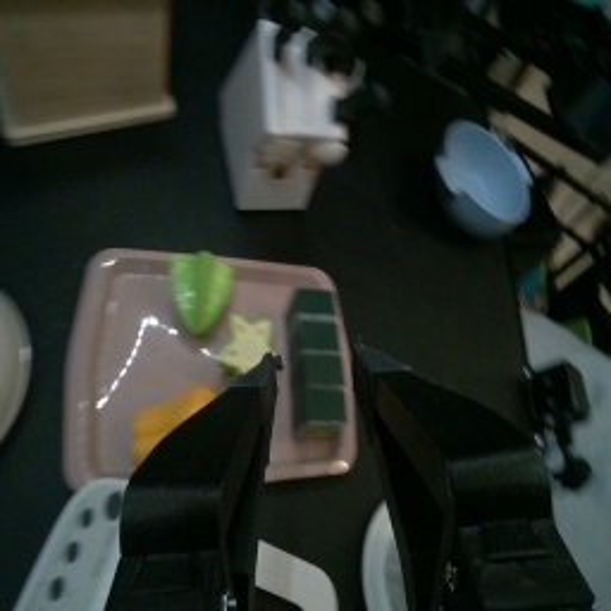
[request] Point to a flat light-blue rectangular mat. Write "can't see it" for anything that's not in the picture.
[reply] can't see it
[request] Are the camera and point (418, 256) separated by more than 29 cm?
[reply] Yes
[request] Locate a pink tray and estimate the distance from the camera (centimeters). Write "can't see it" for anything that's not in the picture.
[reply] (149, 359), 34.3 cm
